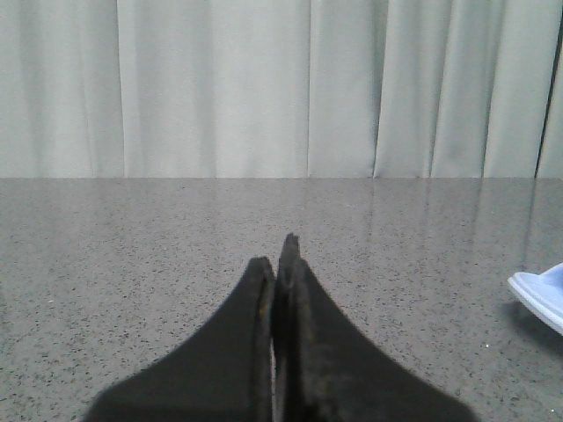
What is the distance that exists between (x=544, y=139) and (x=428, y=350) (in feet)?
2.030

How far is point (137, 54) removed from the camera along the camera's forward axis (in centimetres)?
68.7

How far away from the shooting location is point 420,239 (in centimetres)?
48.2

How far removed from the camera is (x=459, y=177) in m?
0.772

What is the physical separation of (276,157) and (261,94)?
0.110m

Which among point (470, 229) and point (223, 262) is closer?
point (223, 262)

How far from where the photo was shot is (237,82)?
0.707m

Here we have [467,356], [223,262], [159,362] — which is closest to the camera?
[159,362]

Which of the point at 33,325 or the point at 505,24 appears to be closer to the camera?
the point at 33,325

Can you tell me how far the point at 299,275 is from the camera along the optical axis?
10.8 centimetres

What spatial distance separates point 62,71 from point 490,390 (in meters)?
0.709

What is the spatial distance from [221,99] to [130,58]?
15.3 cm

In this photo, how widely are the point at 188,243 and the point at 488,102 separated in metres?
0.574

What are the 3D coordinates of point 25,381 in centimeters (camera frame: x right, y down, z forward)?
(-15.2, 11.3, 25.7)

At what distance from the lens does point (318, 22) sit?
681 mm

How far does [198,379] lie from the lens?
0.062 m

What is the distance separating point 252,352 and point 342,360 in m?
0.015

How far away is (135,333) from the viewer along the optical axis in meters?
0.305

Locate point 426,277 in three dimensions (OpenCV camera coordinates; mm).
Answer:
(131, 78, 393)

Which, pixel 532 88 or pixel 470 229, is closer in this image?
pixel 470 229

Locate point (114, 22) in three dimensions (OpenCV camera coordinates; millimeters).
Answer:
(-258, -261, 671)

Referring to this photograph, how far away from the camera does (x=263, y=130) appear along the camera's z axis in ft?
2.398

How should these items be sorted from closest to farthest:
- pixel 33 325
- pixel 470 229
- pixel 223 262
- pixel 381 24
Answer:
pixel 33 325, pixel 223 262, pixel 470 229, pixel 381 24
